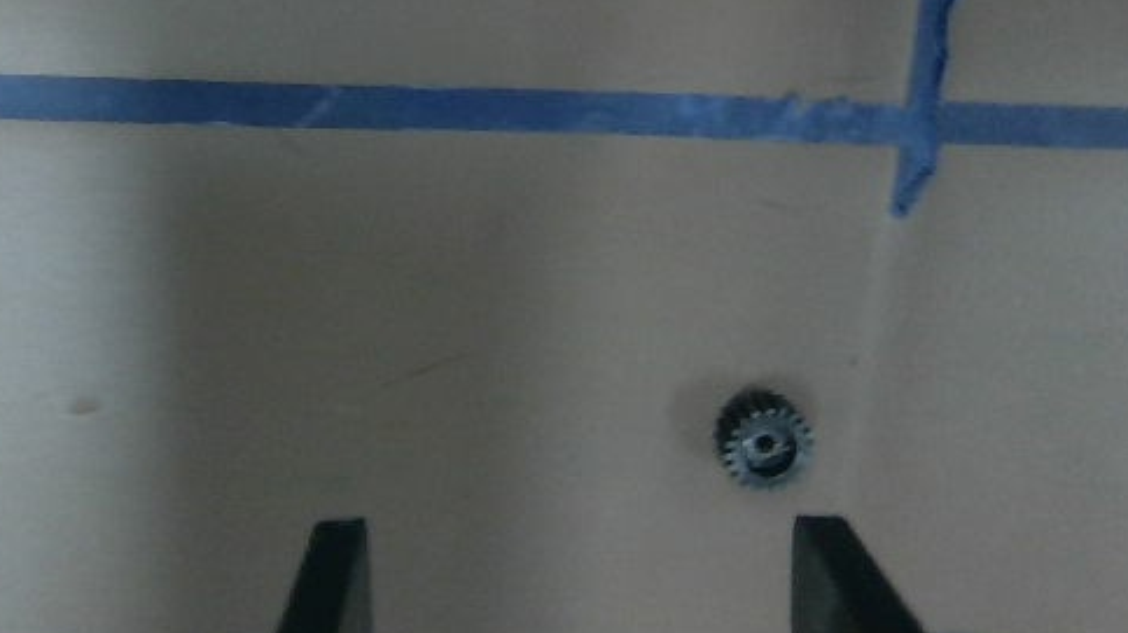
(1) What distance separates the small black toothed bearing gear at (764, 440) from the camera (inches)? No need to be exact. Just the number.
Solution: 10
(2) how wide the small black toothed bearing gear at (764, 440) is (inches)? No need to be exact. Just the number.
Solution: 1
